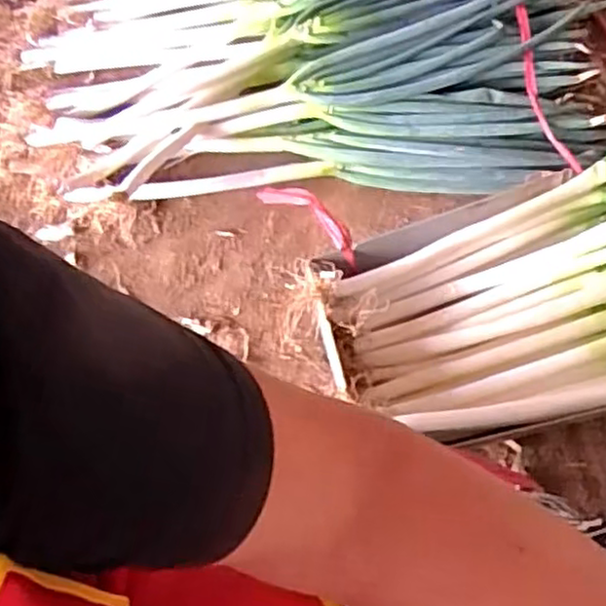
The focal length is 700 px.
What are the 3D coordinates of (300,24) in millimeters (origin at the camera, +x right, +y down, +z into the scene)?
(-4, -422, 1048)

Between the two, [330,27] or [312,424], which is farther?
[330,27]

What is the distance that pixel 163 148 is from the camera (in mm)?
1072

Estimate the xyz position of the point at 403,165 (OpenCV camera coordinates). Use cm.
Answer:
(14.8, -20.3, 101.7)

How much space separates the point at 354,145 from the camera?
1.033 meters

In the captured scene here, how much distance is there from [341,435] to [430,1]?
944mm

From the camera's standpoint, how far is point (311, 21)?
1.035 meters

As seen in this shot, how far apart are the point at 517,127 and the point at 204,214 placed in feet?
1.586

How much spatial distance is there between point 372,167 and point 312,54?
0.211 m

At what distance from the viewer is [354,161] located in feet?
3.389

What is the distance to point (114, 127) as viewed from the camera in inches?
41.77

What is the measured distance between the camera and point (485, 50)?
1.044m

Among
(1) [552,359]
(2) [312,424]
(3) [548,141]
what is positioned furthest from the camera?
(3) [548,141]

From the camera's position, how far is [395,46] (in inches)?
40.96

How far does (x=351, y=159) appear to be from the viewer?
3.388 feet

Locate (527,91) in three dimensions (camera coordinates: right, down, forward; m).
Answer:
(0.346, -0.327, 1.043)

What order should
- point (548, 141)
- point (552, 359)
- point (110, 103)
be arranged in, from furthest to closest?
point (110, 103) > point (548, 141) > point (552, 359)

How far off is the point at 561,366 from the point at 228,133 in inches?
23.00

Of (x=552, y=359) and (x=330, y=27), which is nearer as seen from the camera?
(x=552, y=359)

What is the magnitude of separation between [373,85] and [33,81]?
1.901 feet

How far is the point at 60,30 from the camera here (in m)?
1.240

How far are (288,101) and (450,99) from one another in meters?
0.243

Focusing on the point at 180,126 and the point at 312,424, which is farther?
the point at 180,126
